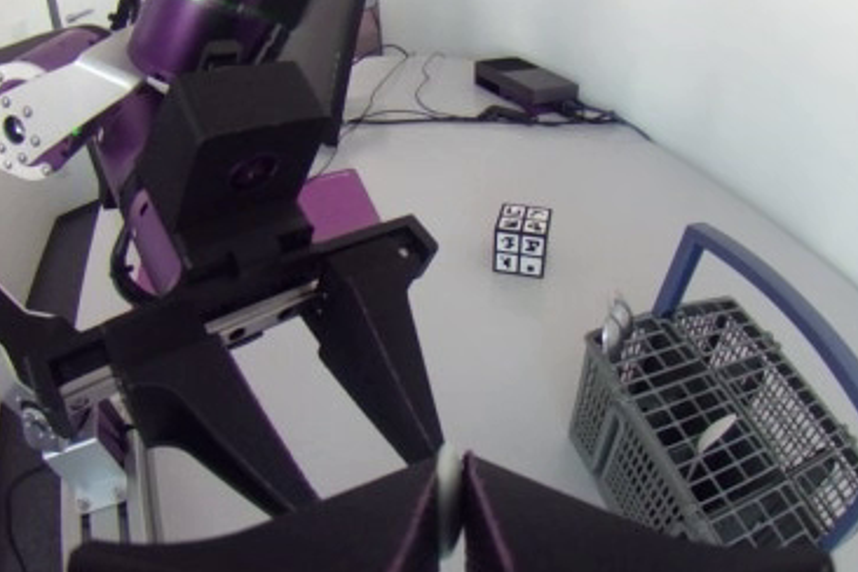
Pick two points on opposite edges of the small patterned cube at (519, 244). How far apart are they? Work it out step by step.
True span ≈ 8.0 cm
Endpoints: (516, 273), (524, 205)
Span in the image = √((524 - 516)² + (273 - 205)²) = 68 px
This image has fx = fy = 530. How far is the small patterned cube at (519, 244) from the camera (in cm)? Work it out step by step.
Distance from the camera = focal length · true span / span in the image = 530 · 8.0 / 68 = 62.4 cm
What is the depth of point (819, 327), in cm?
24.3
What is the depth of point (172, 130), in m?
0.132
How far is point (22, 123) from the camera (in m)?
0.161
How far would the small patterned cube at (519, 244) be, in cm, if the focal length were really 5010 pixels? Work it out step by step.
Distance from the camera = focal length · true span / span in the image = 5010 · 8.0 / 68 = 589.4 cm
